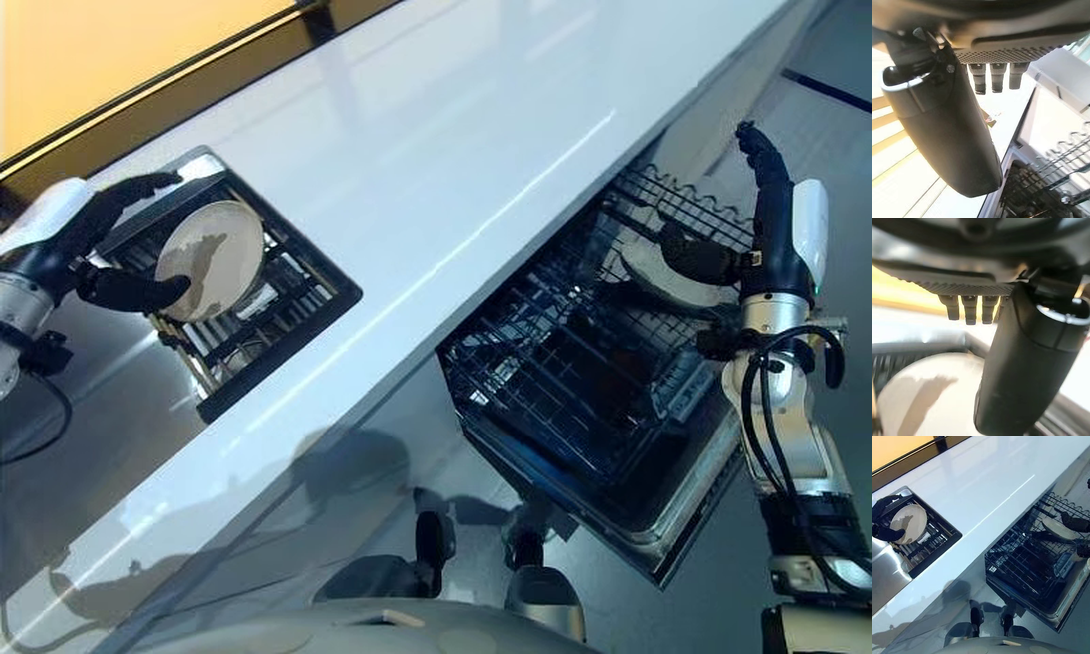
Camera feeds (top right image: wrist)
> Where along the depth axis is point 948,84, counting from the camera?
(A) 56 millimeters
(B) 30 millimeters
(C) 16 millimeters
(A)
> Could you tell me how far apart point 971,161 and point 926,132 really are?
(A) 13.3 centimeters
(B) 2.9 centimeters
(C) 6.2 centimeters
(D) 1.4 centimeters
(B)
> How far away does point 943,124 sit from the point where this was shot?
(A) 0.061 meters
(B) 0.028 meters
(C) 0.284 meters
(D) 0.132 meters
(A)
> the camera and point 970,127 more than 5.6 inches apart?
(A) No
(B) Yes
(A)
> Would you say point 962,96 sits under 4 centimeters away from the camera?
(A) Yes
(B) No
(B)
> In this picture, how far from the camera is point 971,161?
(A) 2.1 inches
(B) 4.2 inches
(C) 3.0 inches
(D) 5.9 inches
(C)
